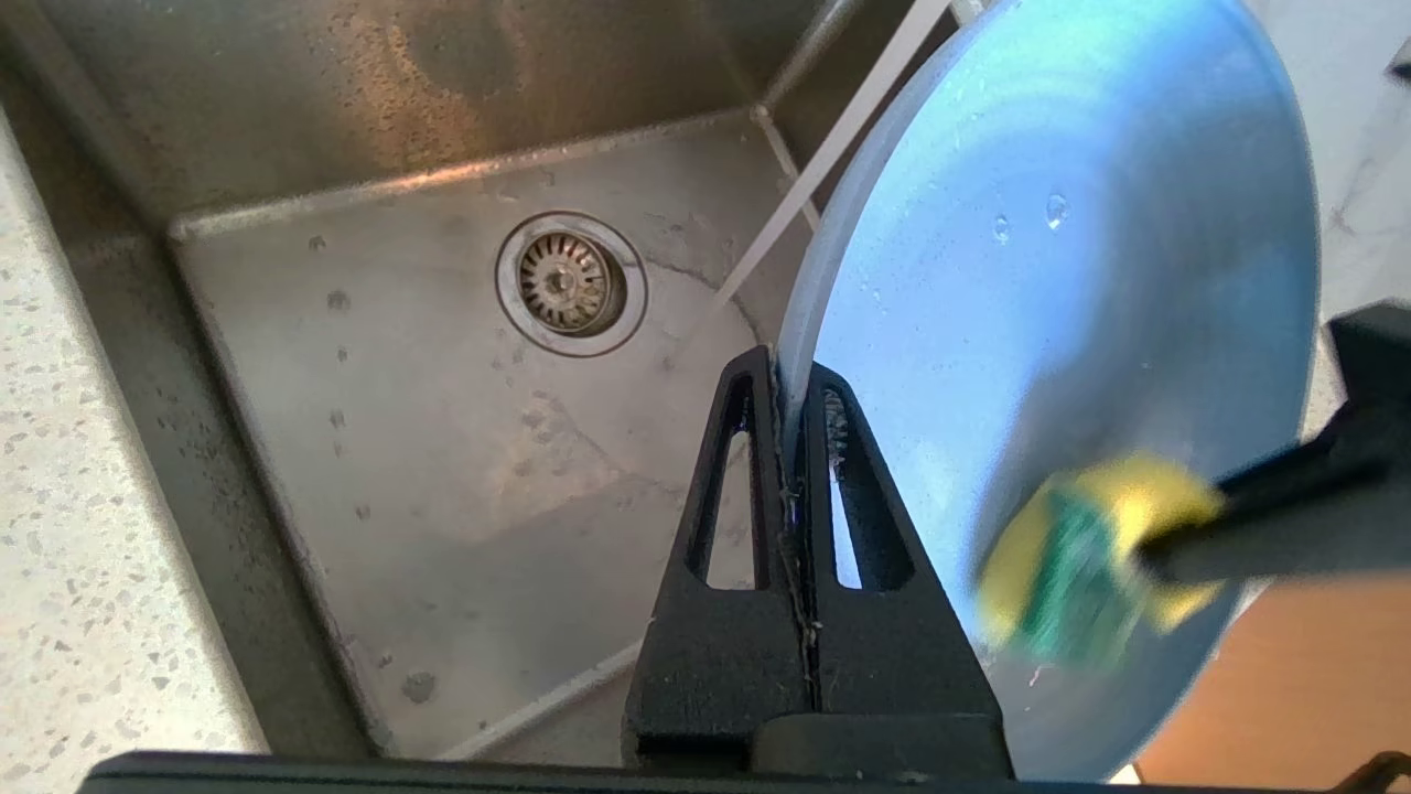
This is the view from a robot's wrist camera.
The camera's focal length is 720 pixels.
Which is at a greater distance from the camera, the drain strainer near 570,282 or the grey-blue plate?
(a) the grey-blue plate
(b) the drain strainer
(b) the drain strainer
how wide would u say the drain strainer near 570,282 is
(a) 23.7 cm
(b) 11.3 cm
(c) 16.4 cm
(b) 11.3 cm
